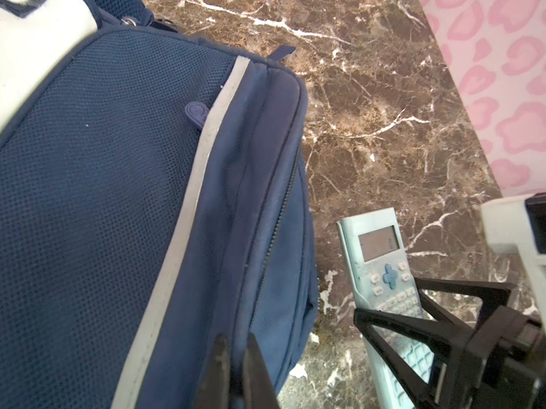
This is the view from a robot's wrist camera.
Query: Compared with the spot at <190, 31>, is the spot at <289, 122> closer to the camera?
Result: Yes
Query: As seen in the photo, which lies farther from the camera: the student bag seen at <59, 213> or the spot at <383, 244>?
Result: The spot at <383, 244>
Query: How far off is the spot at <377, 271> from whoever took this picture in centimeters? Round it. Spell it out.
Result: Twenty-four centimetres
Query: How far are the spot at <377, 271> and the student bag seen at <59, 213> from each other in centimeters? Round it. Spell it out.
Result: Twenty-five centimetres
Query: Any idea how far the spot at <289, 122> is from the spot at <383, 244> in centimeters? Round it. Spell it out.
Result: Eighteen centimetres
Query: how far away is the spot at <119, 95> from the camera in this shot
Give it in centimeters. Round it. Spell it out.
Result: Fourteen centimetres
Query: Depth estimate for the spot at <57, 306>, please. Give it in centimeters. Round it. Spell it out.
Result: Ten centimetres
